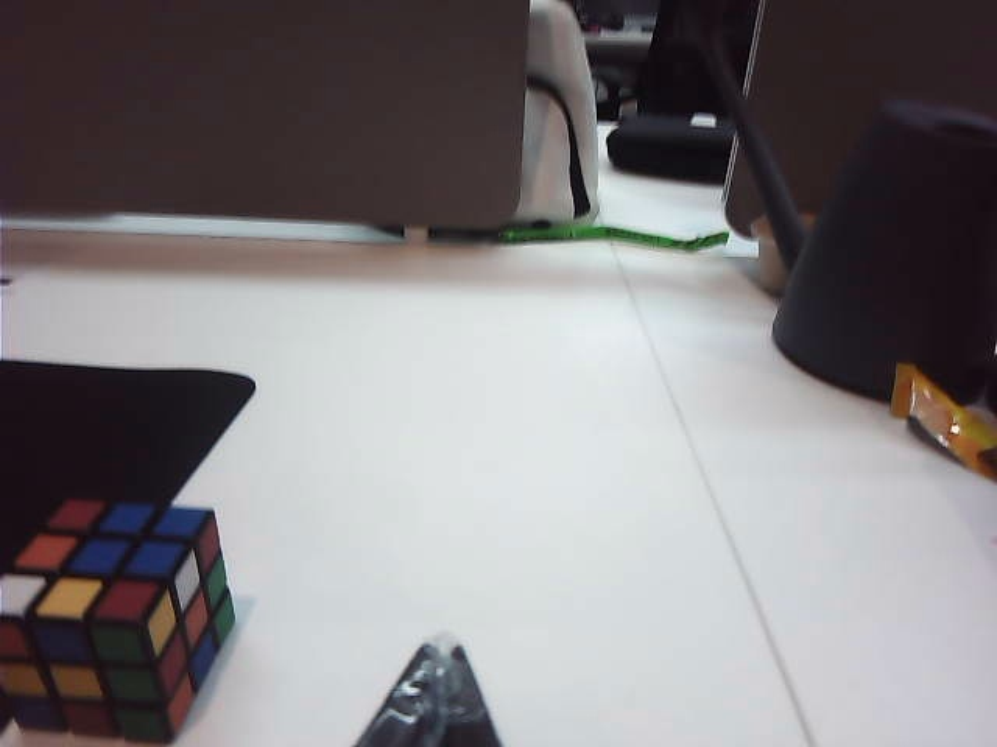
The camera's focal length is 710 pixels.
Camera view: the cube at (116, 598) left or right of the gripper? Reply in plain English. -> For alignment with the cube at (116, 598), the direction of travel is left.
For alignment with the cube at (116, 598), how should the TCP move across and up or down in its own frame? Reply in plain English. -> To line the gripper up with the cube at (116, 598) in its own frame, it should move 120 mm to the left and 101 mm down.
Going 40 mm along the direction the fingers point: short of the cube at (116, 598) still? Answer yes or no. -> yes
